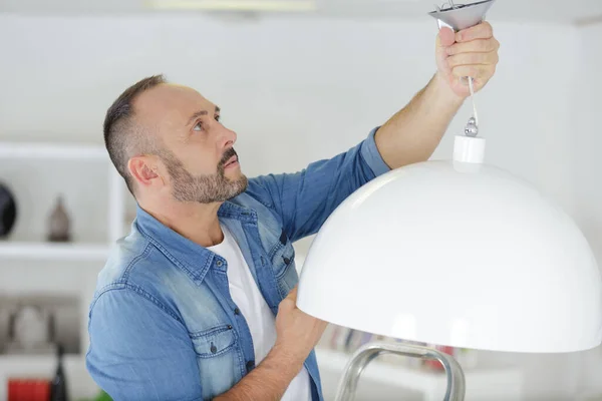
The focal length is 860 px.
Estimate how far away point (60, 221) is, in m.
3.471
